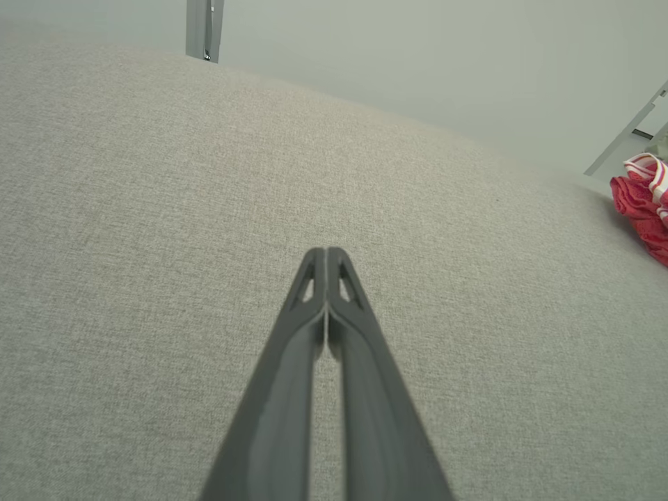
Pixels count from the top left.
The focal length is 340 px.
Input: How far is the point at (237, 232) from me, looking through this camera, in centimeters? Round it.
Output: 21
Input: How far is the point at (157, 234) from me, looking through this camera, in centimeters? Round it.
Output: 19
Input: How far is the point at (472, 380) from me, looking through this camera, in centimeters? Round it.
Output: 21
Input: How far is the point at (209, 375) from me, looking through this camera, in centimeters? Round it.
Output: 16
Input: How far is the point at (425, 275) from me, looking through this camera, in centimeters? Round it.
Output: 24
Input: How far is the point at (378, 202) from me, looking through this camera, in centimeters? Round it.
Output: 28
